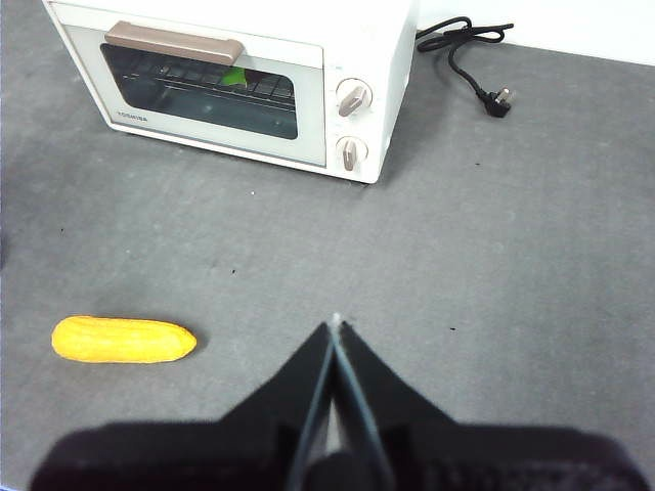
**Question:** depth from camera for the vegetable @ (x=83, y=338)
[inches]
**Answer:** 17.1 inches, roughly.

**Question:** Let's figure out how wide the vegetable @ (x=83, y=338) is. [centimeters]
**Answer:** I'd estimate 4.0 centimeters.

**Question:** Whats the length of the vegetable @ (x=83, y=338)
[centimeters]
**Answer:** I make the vegetable @ (x=83, y=338) about 13.2 centimeters.

